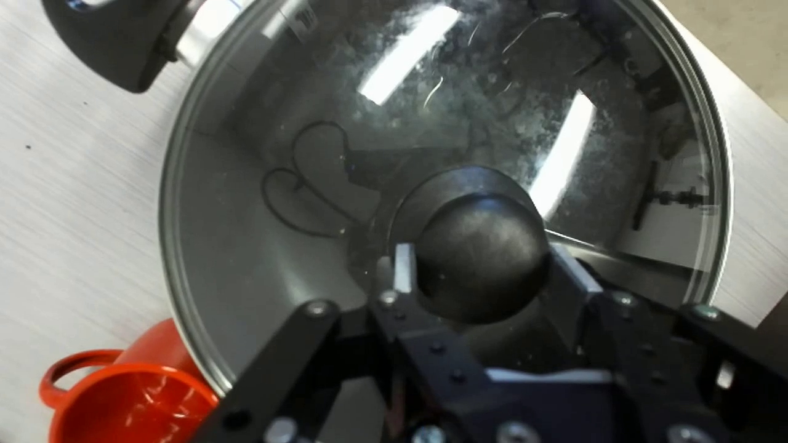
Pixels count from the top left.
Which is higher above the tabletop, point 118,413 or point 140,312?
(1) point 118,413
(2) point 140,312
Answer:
1
